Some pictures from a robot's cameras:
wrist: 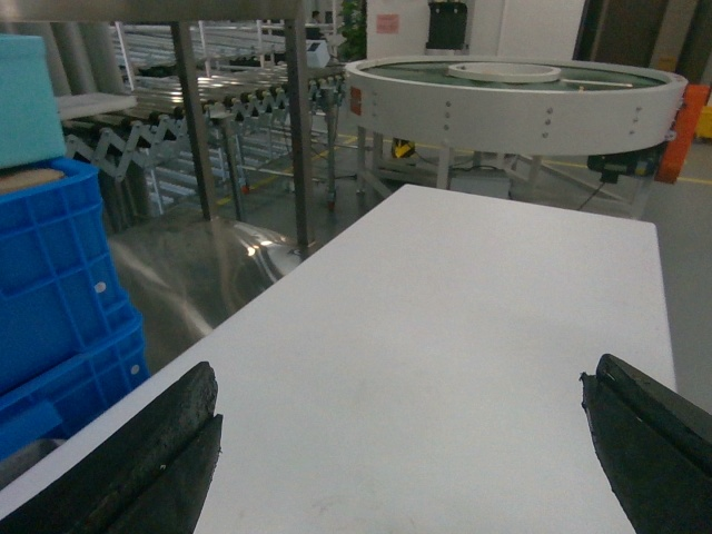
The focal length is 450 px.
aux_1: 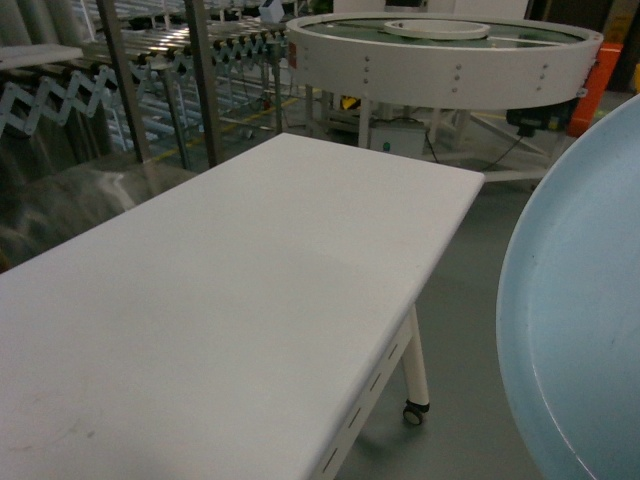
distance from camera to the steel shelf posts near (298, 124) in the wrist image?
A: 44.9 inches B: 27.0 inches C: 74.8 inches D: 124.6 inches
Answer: A: 44.9 inches
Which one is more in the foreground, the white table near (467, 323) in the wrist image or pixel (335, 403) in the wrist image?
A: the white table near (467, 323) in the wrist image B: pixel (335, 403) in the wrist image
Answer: B: pixel (335, 403) in the wrist image
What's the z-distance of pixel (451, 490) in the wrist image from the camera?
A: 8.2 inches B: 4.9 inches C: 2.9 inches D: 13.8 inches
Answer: D: 13.8 inches
